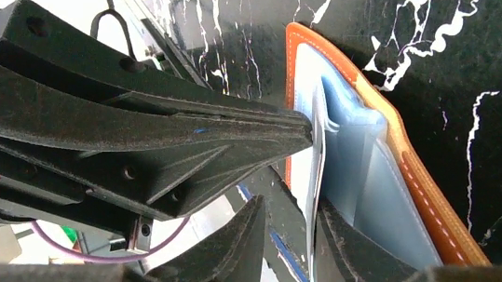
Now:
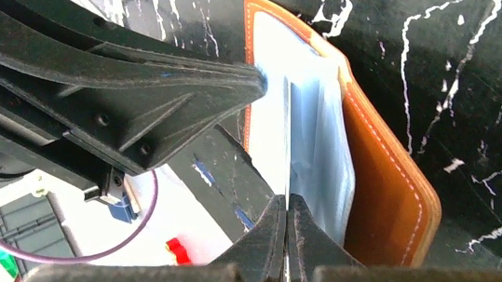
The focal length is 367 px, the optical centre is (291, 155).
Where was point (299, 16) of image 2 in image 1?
[347, 56]
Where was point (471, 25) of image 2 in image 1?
out of view
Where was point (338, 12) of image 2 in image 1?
[394, 66]
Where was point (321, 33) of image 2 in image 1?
[372, 84]
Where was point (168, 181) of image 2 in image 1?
hidden
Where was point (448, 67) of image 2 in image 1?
out of view
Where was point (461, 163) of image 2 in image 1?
out of view
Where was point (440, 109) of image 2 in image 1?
out of view
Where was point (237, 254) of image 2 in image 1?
on the gripper
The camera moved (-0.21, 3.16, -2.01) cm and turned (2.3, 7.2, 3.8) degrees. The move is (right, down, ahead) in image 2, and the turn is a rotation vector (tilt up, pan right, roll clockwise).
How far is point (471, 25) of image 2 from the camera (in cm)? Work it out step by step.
In image 1: out of view, so can't triangulate
Depth ≈ 11.2 cm
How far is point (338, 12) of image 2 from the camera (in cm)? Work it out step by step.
In image 1: (394, 66)
Lens distortion: small
Without the rotation = (394, 66) rotated by (-2.3, -7.2, -3.8) degrees = (340, 79)
Disparity in y = 79 − 12 = 67 px
Pixels from centre = 79 − 155 = -76 px
Depth = (focal length × move down − pixels from centre × move ahead) / disparity = (367 × 3.16 − (-76) × (-2.01)) / 67 = (1159.72 − 152.76) / 67 = 1006.96 / 67 = 15.0 cm
